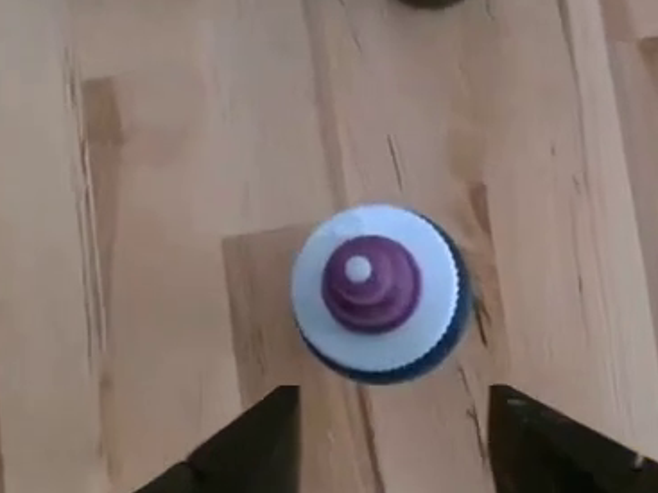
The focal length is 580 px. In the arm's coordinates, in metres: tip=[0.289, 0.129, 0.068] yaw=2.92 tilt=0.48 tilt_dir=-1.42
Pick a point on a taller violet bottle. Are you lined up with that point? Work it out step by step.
Taller violet bottle: pixel (377, 293)
Going straight down, the gripper lands at: (422, 386)
Gap right in the image ~ -0.001 m
Gap up in the image ~ 0.018 m
Image right, in the arm's axes = (cos(yaw), sin(yaw)) = (cos(2.92), sin(2.92)) = (-0.976, 0.220)
Image up, in the arm's axes = (-sin(yaw), cos(yaw)) = (-0.220, -0.976)
Move = gap right * image right + gap up * image up = -0.001 * (-0.976, 0.220) + 0.018 * (-0.220, -0.976) = (-0.003, -0.018) m
Target = tip + move = (0.289, 0.129) + (-0.003, -0.018) = (0.286, 0.111) m
Distance to move = sqrt((-0.003)**2 + (-0.018)**2) = 0.018 m
Lined up (within 0.02 m)? 0.018 < 0.02, so yes
